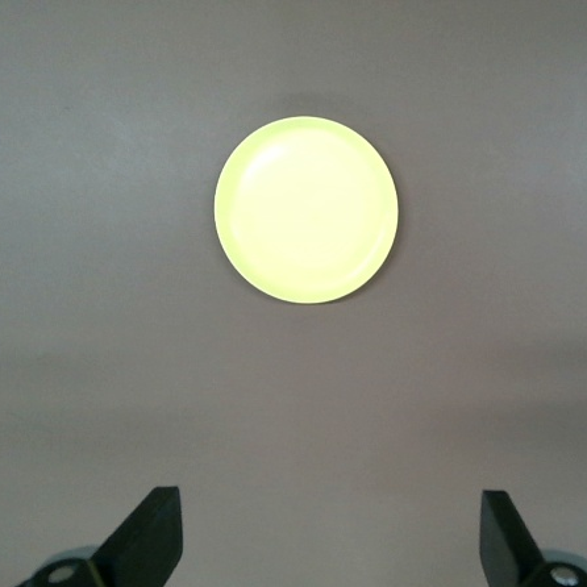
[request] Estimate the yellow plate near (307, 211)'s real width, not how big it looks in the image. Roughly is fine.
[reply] The yellow plate near (307, 211): about 7 in.
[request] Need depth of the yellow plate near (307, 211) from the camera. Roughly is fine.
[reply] About 20 in.
